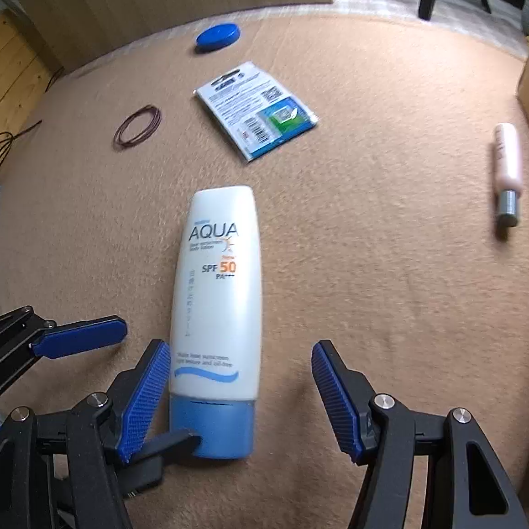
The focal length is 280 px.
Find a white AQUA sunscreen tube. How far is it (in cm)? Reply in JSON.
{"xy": [217, 293], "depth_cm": 13.2}
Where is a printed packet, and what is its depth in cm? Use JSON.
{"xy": [257, 111], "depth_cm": 18.0}
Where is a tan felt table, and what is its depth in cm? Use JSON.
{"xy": [375, 296], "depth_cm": 13.1}
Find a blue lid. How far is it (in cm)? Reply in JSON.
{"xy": [217, 37], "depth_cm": 22.7}
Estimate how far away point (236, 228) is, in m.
0.14
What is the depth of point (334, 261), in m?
0.14
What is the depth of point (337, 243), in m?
0.14
